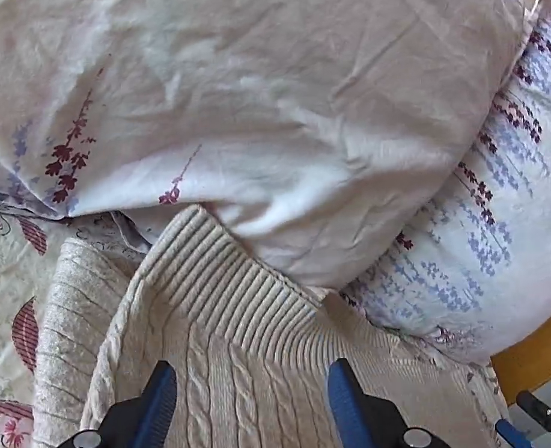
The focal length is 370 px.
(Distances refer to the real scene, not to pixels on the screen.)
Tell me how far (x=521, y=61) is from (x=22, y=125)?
390 mm

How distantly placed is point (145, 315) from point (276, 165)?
96 millimetres

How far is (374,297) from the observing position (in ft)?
1.096

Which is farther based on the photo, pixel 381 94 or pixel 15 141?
pixel 381 94

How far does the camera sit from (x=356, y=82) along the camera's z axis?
167 mm

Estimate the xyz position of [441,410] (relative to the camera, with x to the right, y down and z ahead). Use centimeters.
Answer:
(18.9, 19.9, 34.2)

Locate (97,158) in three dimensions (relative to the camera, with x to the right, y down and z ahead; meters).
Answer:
(-0.083, -0.033, 0.159)

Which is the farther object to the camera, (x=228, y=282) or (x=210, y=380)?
(x=228, y=282)

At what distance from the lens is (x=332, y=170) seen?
0.186 meters

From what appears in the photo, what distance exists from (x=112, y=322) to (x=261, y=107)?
0.386 feet

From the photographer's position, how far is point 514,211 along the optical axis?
30.5 cm

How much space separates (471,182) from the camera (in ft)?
0.969

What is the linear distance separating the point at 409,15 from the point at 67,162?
179mm

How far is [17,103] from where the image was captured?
118mm

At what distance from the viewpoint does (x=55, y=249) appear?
0.174 m

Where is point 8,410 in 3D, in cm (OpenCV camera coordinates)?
(-10.9, 7.1, 10.6)

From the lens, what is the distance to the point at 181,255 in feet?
0.596

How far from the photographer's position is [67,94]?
0.410ft

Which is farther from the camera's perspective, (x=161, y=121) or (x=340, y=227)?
(x=340, y=227)

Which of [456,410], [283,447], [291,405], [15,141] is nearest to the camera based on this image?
[15,141]

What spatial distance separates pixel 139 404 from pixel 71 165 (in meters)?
0.121

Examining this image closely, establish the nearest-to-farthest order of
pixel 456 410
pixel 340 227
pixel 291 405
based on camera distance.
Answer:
pixel 291 405
pixel 340 227
pixel 456 410

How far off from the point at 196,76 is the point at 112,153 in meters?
0.056
